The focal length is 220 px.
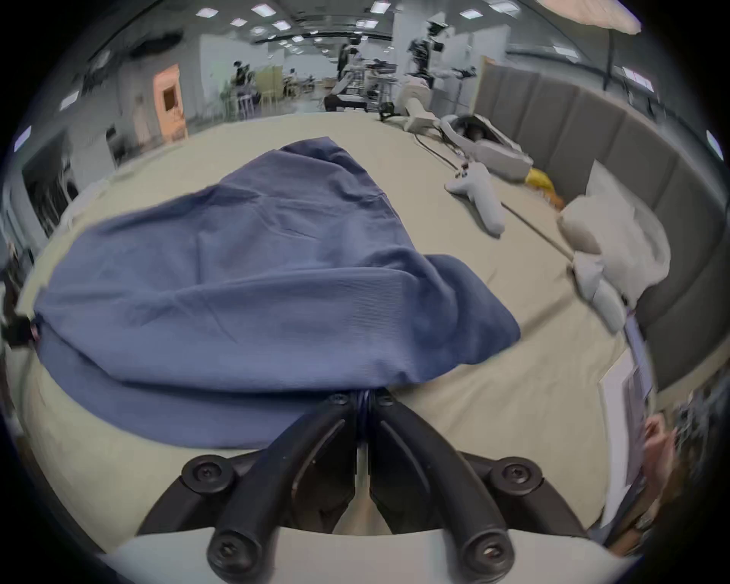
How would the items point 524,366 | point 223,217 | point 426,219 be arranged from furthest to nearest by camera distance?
point 426,219 > point 223,217 > point 524,366

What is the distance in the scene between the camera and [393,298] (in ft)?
0.375

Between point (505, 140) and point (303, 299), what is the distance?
1.720 feet

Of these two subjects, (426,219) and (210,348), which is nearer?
(210,348)

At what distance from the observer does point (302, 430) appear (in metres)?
0.067

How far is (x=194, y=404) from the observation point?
0.310 ft

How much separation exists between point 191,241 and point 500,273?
31.3 cm

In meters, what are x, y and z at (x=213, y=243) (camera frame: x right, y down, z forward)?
(-0.134, -0.043, 0.158)

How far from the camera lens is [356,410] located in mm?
88

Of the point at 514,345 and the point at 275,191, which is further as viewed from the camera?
the point at 275,191

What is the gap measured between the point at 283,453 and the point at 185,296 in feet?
0.354

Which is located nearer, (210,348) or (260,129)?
(210,348)

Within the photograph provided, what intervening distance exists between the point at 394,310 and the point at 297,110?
494.2cm

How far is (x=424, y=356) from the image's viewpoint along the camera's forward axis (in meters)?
0.116

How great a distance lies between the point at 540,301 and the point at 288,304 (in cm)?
23.4

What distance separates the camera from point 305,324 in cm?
10.9

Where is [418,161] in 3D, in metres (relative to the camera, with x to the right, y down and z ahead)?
(0.097, -0.240, 0.341)

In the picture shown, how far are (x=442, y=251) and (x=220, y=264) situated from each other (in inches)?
7.84

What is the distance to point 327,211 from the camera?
0.200 metres

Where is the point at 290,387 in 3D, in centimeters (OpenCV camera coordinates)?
(-3.7, 4.7, 9.6)

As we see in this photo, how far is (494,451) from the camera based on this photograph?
0.325 ft

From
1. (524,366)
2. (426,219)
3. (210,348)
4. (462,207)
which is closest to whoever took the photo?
(210,348)

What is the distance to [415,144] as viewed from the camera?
41.5cm
